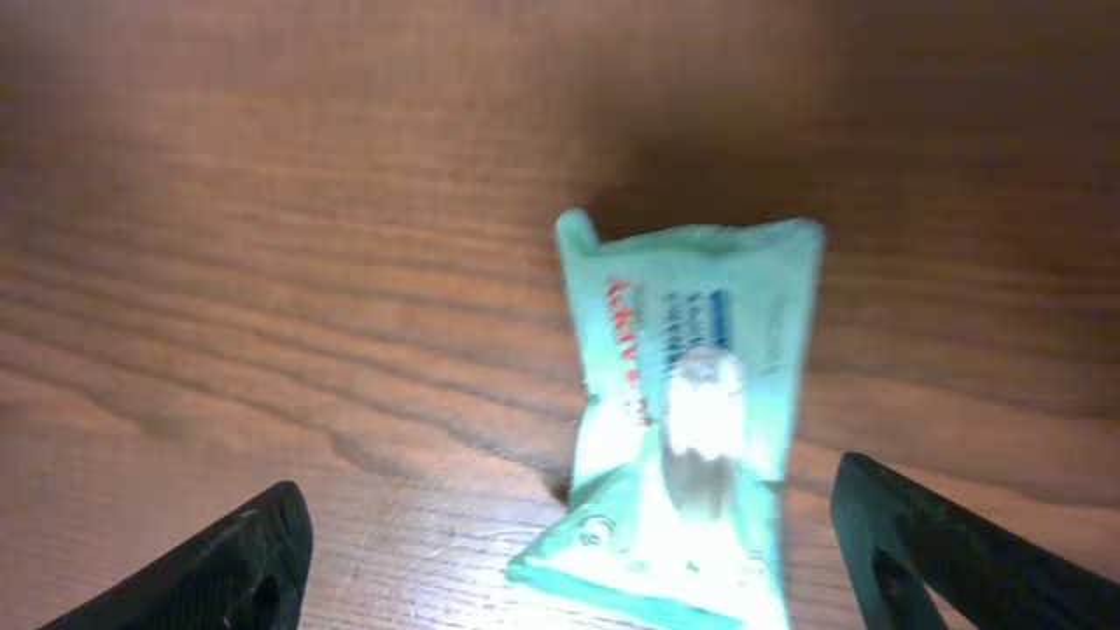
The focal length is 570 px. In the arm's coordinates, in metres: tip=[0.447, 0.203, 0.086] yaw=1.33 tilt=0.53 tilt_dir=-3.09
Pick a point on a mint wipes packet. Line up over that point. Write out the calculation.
Mint wipes packet: pixel (690, 296)
Spot straight below the gripper: (595, 453)
Gap right in the picture ≈ 0.026 m
Gap up in the picture ≈ 0.044 m
Picture right, in the arm's axes = (cos(yaw), sin(yaw)) = (cos(1.33), sin(1.33)) = (0.238, 0.971)
Picture up, in the arm's axes = (-sin(yaw), cos(yaw)) = (-0.971, 0.238)
Move = gap right × picture right + gap up × picture up = 0.026 × (0.238, 0.971) + 0.044 × (-0.971, 0.238) = (-0.037, 0.036) m
Goal = tip + move = (0.447, 0.203) + (-0.037, 0.036) = (0.410, 0.239) m
Length of the move = √((-0.037)² + 0.036²) = 0.052 m
Lined up already (within 0.02 m)? 0.052 ≥ 0.02, so no
